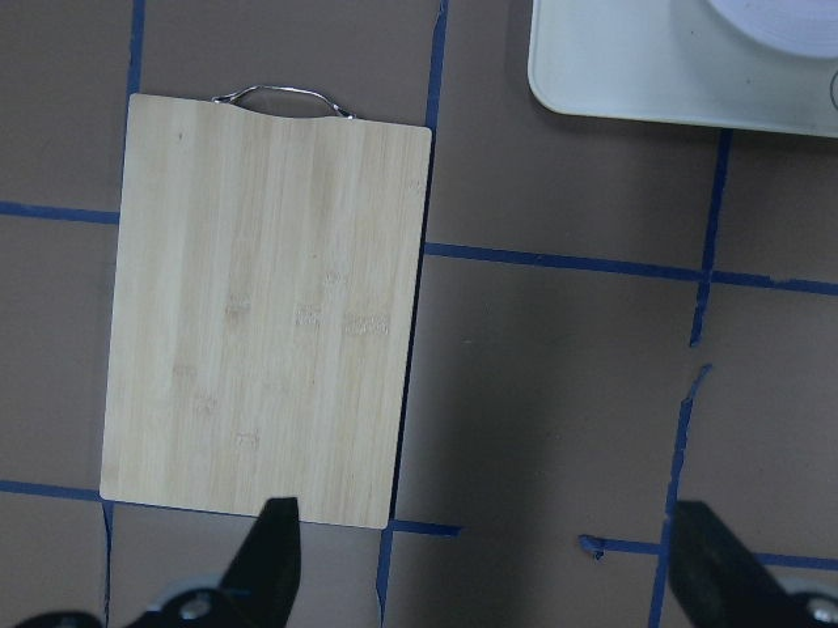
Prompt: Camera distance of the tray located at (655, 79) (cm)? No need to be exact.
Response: 49cm.

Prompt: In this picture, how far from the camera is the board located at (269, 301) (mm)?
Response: 503mm.

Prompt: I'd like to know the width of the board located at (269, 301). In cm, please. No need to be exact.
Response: 25cm.

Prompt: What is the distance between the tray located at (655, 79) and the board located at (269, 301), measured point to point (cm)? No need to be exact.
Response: 36cm.

